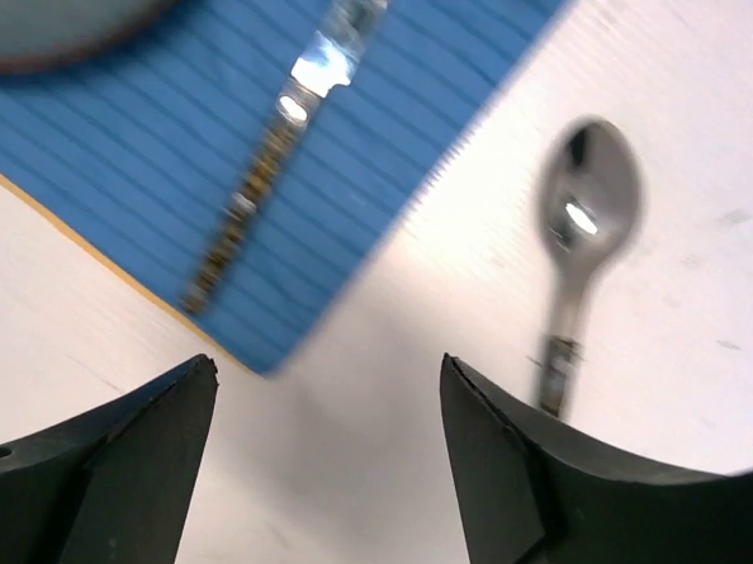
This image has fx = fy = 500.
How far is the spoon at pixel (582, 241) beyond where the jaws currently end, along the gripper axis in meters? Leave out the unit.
0.088

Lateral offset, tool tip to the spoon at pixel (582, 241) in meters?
right 0.114

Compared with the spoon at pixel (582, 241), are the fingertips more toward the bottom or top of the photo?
bottom

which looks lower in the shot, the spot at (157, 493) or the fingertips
the spot at (157, 493)

